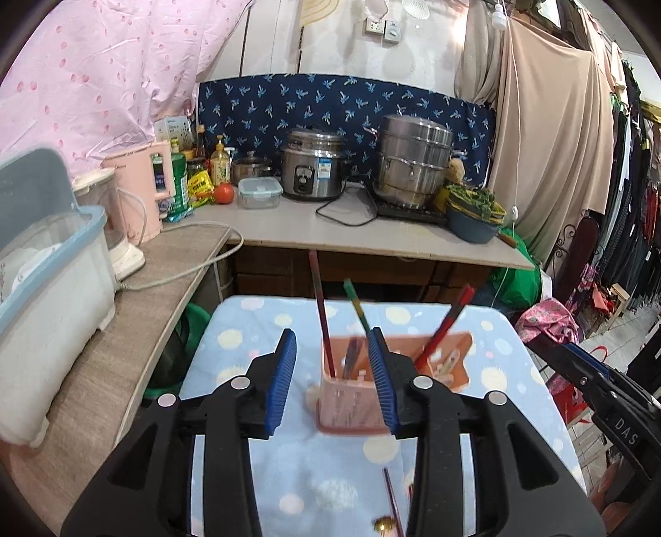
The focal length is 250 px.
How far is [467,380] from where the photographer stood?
0.862 ft

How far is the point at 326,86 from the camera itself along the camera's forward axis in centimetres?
89.6

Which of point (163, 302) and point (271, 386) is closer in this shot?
point (271, 386)

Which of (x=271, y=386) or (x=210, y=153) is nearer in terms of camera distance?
(x=271, y=386)

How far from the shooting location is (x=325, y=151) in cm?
83.0

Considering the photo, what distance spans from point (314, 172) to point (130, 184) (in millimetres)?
597

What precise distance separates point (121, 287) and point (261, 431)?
48.5 centimetres

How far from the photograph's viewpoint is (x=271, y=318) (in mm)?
474

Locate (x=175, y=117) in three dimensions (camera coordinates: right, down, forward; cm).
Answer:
(-66.4, -64.3, 79.4)

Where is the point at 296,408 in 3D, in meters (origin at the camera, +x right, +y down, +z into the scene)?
(-0.050, 0.202, 0.325)

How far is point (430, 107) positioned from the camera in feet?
3.10

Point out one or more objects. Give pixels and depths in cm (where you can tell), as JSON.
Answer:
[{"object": "pink kettle", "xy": [140, 193]}, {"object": "plastic bin", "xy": [45, 281]}, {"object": "counter", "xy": [313, 231], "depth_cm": 72.5}, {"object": "rice cooker", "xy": [313, 169], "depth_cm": 83.9}, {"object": "steel steamer pot", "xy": [413, 161], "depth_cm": 75.2}, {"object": "pink utensil holder", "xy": [351, 398], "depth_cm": 23.8}]

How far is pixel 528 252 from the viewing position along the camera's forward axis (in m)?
1.17

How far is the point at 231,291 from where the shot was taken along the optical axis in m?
0.88

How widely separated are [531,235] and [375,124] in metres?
1.07

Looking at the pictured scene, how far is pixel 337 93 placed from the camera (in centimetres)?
91.5

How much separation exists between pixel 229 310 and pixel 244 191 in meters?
0.46

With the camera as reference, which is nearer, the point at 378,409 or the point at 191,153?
the point at 378,409
